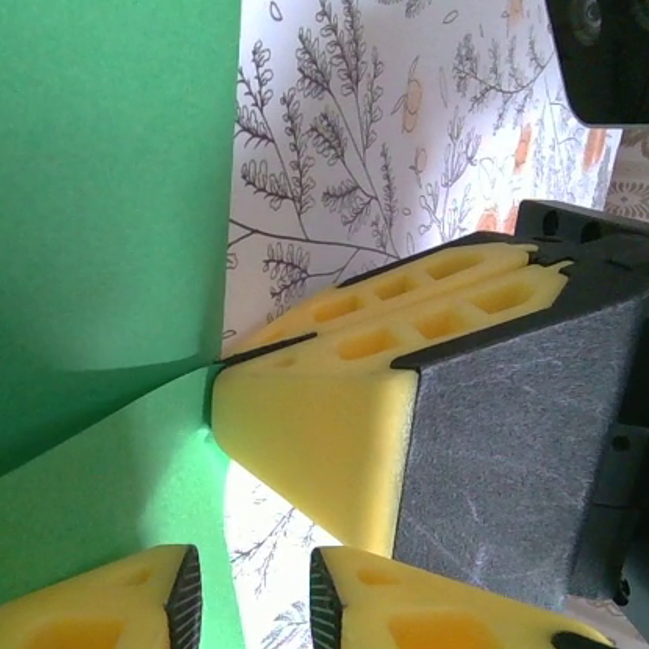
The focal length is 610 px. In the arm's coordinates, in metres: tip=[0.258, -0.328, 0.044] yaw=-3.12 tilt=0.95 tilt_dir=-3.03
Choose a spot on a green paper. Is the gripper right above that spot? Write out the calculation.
Green paper: at (136, 482)
Where the gripper would land: (137, 515)
Gap right in the image: about 0.001 m
Gap up in the image: about 0.006 m
Image right, in the arm's axes = (cos(yaw), sin(yaw)) = (cos(-3.12), sin(-3.12)) = (-1.000, -0.022)
Image up, in the arm's axes = (-sin(yaw), cos(yaw)) = (0.022, -1.000)
Move = gap right * image right + gap up * image up = 0.001 * (-1.000, -0.022) + 0.006 * (0.022, -1.000) = (-0.001, -0.006) m
Goal = tip + move = (0.258, -0.328) + (-0.001, -0.006) = (0.257, -0.334) m
Length of the move = sqrt((-0.001)^2 + (-0.006)^2) = 0.006 m
Lined up (within 0.02 m)? 0.006 < 0.02, so yes
